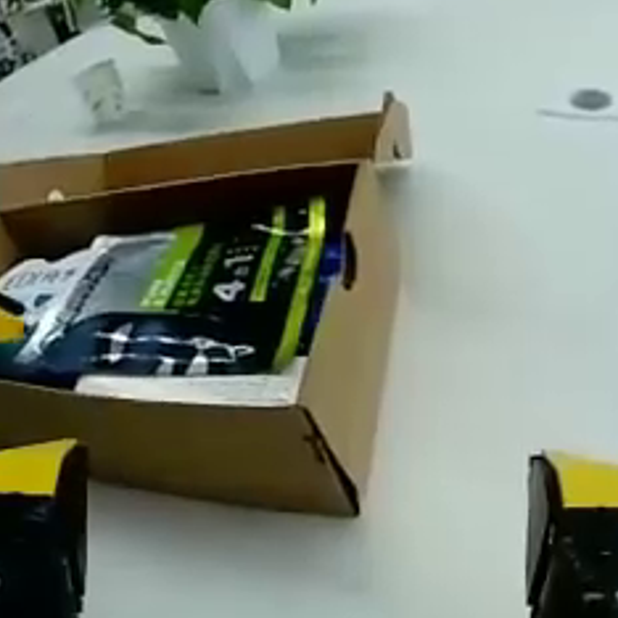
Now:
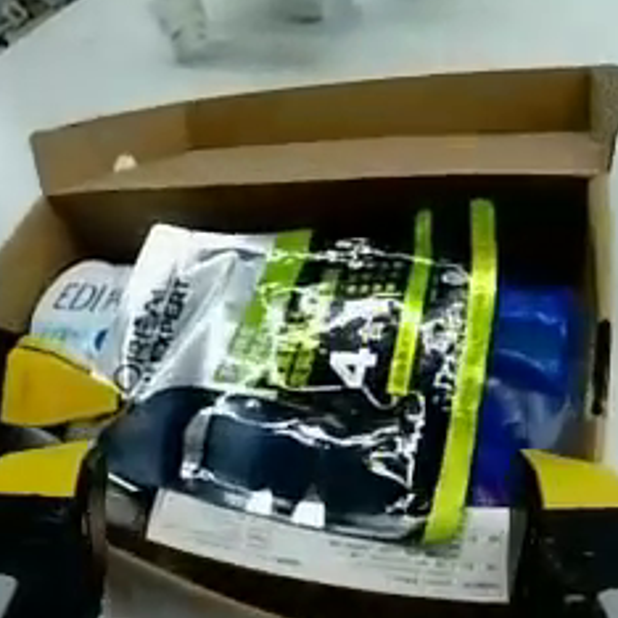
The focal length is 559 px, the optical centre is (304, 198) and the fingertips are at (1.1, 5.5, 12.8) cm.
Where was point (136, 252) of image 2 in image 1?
[65, 252]
